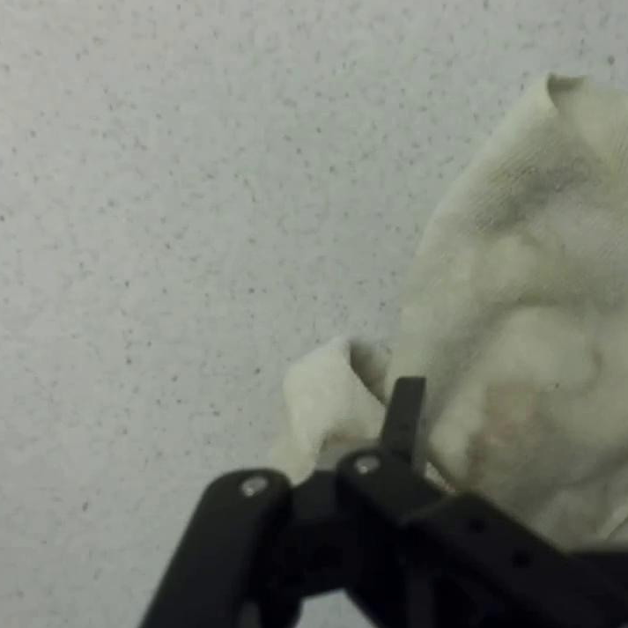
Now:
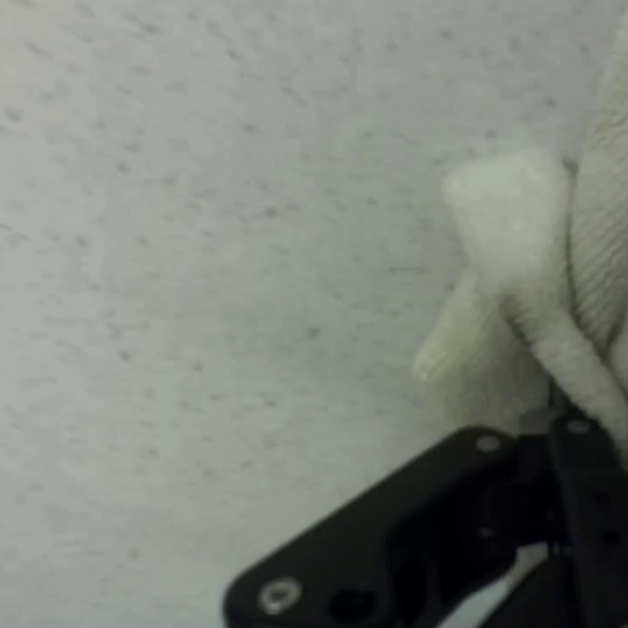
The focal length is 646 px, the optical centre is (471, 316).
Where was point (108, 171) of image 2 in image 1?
[155, 245]
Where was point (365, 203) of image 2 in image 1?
[306, 296]
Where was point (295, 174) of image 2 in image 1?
[268, 270]
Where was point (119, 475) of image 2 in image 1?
[98, 444]
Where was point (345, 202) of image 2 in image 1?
[294, 293]
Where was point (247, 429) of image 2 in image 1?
[196, 428]
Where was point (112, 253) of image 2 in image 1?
[142, 294]
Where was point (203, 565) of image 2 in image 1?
[136, 526]
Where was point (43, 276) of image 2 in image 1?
[93, 299]
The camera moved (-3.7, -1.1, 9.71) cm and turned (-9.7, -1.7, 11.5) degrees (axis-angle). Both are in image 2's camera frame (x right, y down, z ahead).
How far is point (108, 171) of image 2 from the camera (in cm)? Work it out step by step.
In image 1: (155, 245)
Lens distortion: small
Corrected for the turn = (155, 245) rotated by (9.7, 1.7, -11.5) degrees = (152, 198)
Disparity in x = 152 - 108 = 44 px
Pixels from centre = 152 - 471 = -319 px
Depth = (focal length * move right - pixels from centre * move ahead) / disparity = (646 * (-3.7) - (-319) * 9.71) / 44 = (-2390.2 - (-3097.49)) / 44 = 707.29 / 44 = 16.1 cm
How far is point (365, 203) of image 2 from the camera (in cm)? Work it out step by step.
In image 1: (306, 296)
Lens distortion: small
Corrected for the turn = (306, 296) rotated by (9.7, 1.7, -11.5) degrees = (312, 218)
Disparity in x = 312 - 365 = -53 px
Pixels from centre = 312 - 471 = -159 px
Depth = (focal length * move right - pixels from centre * move ahead) / disparity = (646 * (-3.7) - (-159) * 9.71) / (-53) = (-2390.2 - (-1543.89)) / (-53) = -846.31 / (-53) = 16.0 cm
